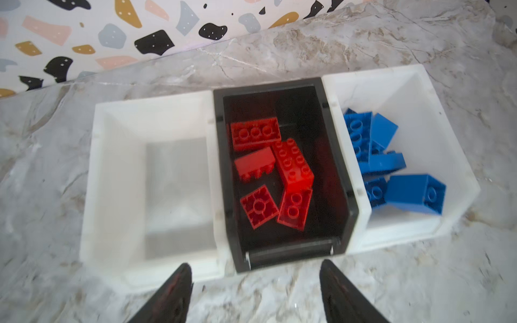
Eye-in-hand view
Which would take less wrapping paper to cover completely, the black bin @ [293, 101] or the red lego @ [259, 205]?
the red lego
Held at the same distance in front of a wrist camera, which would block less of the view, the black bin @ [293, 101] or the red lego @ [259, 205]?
the red lego
